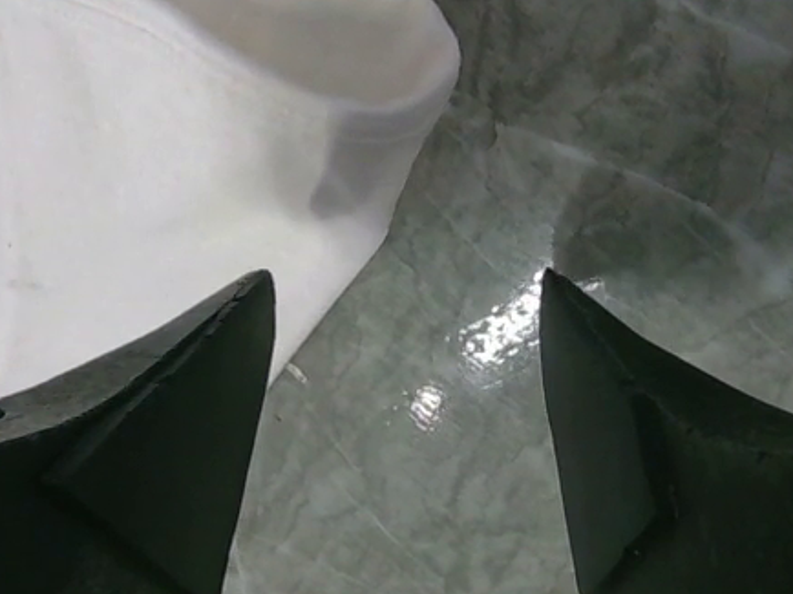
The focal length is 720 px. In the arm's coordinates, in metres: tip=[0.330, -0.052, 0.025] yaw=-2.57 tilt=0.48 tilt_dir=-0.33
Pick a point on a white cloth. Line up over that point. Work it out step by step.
White cloth: pixel (75, 141)
Going straight down, the gripper lands at: (427, 253)
Offset right in the image ≈ -0.090 m
Offset up in the image ≈ 0.017 m
Image right, in the arm's axes = (cos(yaw), sin(yaw)) = (cos(-2.57), sin(-2.57)) = (-0.841, -0.541)
Image up, in the arm's axes = (-sin(yaw), cos(yaw)) = (0.541, -0.841)
Move = offset right × image right + offset up × image up = -0.090 × (-0.841, -0.541) + 0.017 × (0.541, -0.841) = (0.085, 0.034) m
New position = tip + move = (0.330, -0.052) + (0.085, 0.034) = (0.415, -0.018) m
Length of the move = √(0.085² + 0.034²) = 0.092 m
Lined up before the move (within 0.02 m)? 0.092 ≥ 0.02, so no
